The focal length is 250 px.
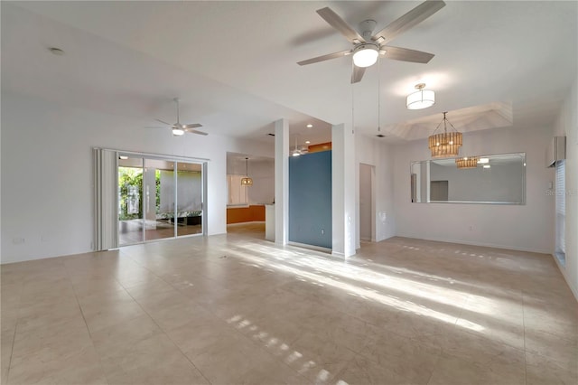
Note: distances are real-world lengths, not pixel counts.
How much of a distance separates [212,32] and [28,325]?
3.64 m

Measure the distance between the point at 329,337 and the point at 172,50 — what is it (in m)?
3.41

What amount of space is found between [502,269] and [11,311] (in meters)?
7.45

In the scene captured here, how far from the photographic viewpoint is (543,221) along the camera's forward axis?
5746 millimetres

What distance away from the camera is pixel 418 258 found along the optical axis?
211 inches

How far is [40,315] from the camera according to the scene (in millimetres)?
2865

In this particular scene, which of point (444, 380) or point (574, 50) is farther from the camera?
point (574, 50)

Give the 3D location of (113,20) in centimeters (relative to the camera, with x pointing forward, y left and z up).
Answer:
(221, 157, 154)

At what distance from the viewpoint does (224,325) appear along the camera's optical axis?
2.65 meters

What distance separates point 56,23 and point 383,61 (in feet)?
12.4

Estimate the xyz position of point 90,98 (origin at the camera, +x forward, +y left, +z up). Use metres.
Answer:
(5.03, 4.04, 1.92)

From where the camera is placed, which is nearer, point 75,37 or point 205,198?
point 75,37

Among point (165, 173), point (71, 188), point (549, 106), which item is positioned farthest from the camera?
point (165, 173)

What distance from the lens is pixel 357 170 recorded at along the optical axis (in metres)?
6.53

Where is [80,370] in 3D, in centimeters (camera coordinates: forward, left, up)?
(200, 169, -144)

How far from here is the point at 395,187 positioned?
8.04 m

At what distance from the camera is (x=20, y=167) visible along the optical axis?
5.00 m

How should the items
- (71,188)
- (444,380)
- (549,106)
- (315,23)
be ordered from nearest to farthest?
(444,380), (315,23), (549,106), (71,188)

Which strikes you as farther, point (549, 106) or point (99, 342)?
point (549, 106)

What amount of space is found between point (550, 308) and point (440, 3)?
3.76 m

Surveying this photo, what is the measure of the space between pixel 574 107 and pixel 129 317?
6371mm

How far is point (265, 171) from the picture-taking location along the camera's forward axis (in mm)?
12758

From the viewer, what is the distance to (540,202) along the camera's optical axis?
576cm
